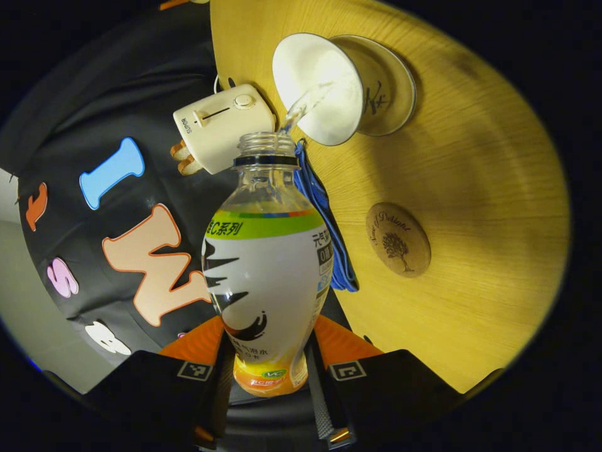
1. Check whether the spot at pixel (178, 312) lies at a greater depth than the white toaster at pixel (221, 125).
Yes
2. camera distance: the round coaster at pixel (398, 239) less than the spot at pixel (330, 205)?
Yes
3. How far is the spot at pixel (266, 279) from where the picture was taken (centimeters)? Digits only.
7.0
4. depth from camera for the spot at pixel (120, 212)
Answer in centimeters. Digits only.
44.6
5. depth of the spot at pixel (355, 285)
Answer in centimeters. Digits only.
35.1
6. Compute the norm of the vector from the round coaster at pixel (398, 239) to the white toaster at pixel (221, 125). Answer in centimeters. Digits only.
29.9
